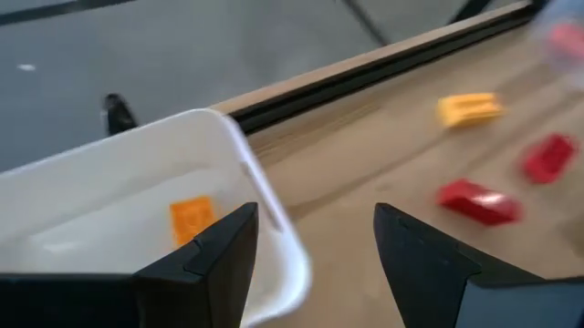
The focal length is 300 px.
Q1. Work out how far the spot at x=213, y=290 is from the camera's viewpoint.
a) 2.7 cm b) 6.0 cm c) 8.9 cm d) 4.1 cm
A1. b

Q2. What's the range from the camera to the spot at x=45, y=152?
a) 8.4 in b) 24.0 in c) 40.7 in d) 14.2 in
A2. c

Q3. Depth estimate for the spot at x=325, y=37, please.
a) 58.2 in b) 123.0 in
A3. a

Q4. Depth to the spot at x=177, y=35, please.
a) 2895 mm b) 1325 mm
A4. b

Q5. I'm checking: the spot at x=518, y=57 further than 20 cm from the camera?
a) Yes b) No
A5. a

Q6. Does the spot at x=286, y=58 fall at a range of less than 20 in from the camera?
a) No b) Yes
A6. a

